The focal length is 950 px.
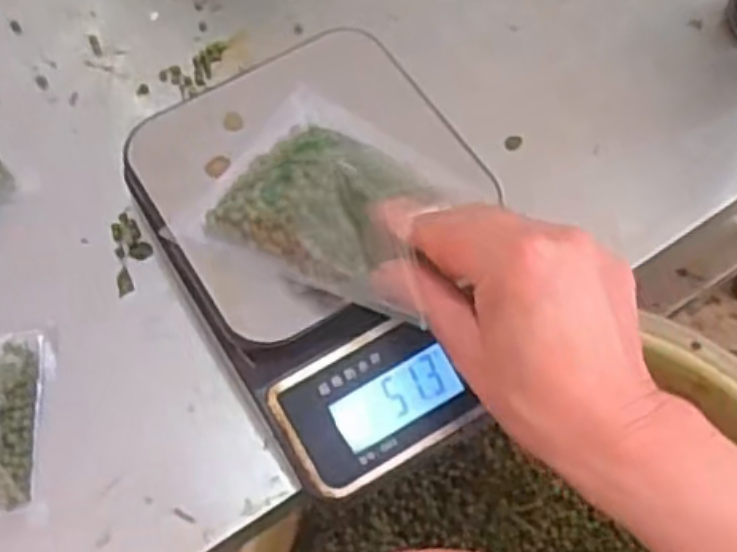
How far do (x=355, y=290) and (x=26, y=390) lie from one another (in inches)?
7.00

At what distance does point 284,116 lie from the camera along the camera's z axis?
0.473 metres

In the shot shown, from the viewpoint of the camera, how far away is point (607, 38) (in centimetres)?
56.8

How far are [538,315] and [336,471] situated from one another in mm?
132

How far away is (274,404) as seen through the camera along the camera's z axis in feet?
1.390

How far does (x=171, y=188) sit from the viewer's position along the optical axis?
0.463 meters

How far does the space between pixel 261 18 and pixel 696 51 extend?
260mm

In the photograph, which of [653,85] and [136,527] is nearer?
[136,527]

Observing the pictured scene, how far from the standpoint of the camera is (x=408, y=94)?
48.4cm

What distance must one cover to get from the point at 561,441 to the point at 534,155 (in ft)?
0.729

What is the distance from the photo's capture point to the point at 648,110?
538 mm

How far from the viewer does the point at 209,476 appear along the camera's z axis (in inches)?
17.33

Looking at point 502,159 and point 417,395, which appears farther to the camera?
point 502,159

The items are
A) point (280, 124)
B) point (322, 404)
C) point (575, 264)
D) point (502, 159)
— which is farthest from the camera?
point (502, 159)

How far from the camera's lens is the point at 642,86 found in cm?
54.8

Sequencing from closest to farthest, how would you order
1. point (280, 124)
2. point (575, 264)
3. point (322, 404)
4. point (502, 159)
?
point (575, 264) → point (322, 404) → point (280, 124) → point (502, 159)

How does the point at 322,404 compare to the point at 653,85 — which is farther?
the point at 653,85

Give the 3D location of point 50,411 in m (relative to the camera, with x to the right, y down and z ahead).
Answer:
(-0.155, 0.066, 0.459)

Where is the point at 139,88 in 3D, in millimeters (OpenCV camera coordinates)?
(-136, -111, 563)

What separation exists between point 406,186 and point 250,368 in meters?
0.110

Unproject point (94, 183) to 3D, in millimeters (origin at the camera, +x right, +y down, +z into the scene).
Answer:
(-154, -52, 534)

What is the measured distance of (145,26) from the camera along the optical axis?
22.95 inches

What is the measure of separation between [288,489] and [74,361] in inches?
5.09
